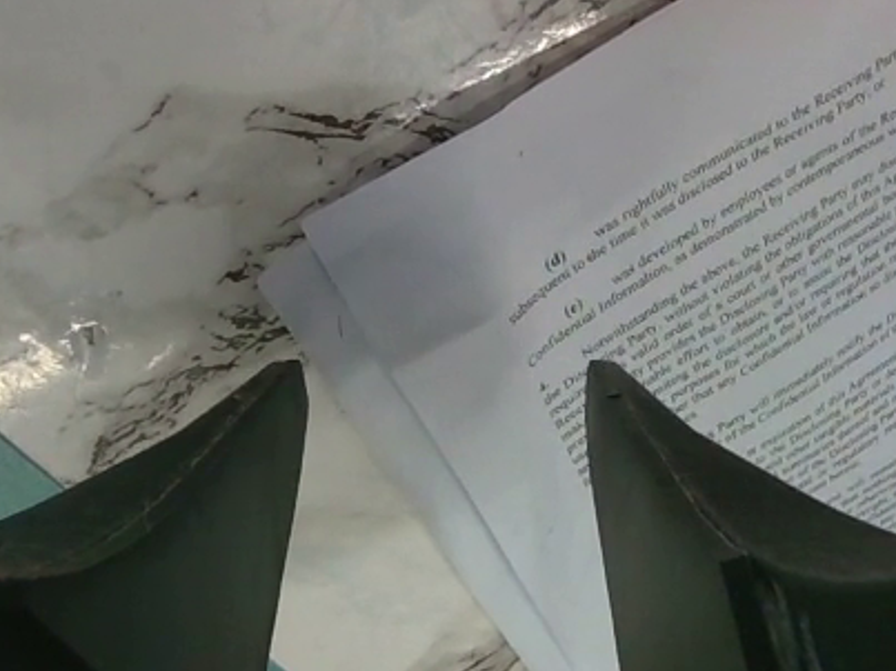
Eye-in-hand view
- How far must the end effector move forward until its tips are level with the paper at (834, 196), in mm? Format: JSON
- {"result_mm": 61}
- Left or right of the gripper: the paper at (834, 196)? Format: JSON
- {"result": "right"}
